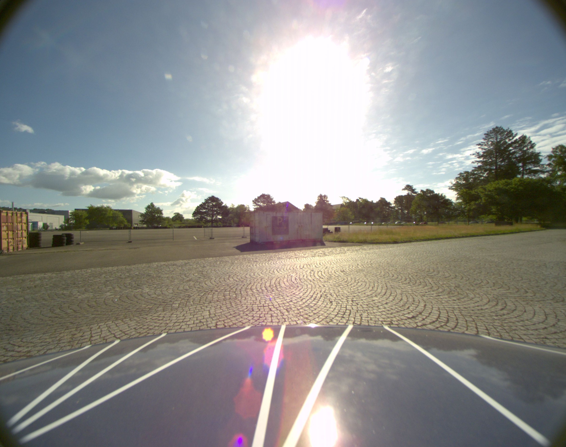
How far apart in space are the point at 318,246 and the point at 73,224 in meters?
108

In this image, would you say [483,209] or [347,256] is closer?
[347,256]

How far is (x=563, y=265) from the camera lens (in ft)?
24.4

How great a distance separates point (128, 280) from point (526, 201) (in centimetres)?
6610

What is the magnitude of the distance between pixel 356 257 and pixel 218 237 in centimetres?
1823

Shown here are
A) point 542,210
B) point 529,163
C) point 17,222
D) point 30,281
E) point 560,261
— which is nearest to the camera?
point 30,281

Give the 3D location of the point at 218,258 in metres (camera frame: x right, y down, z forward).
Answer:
(-3.37, 1.68, 10.16)

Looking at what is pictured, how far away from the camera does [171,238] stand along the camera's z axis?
23.6m

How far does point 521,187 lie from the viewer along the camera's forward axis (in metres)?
42.6

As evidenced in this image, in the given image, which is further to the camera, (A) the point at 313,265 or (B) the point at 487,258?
(B) the point at 487,258

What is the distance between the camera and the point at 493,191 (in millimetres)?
48103

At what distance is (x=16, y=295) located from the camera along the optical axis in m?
5.18

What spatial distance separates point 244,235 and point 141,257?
15.9 m

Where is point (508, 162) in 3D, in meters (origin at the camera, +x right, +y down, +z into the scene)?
(66.45, -18.58, 58.87)

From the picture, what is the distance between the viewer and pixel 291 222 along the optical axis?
16569 millimetres

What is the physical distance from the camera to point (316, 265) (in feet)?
26.8

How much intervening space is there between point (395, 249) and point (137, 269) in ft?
46.0

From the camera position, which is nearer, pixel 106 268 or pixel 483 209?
pixel 106 268

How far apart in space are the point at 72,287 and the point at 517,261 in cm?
1607

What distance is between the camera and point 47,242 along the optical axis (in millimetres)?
19409

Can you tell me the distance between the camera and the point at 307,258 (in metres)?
9.92

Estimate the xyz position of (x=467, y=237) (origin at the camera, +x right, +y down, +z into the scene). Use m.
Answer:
(19.55, 1.23, 21.18)

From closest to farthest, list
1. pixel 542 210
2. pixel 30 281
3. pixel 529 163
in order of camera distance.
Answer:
pixel 30 281
pixel 542 210
pixel 529 163
